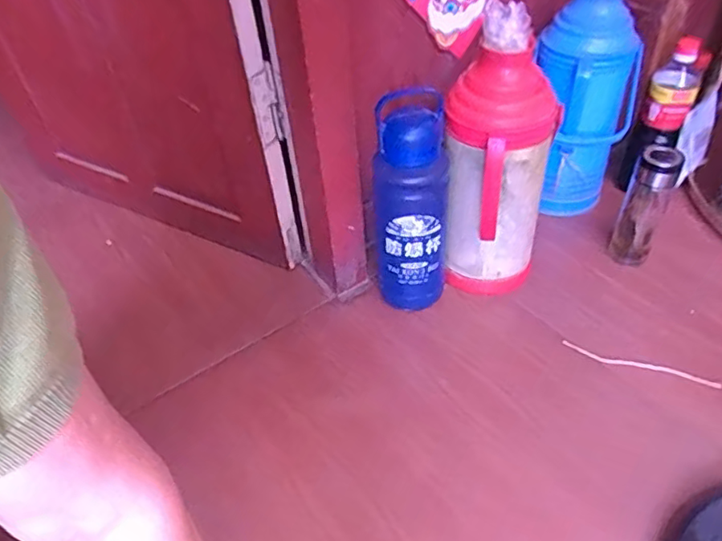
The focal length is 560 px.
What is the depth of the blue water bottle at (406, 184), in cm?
81.3
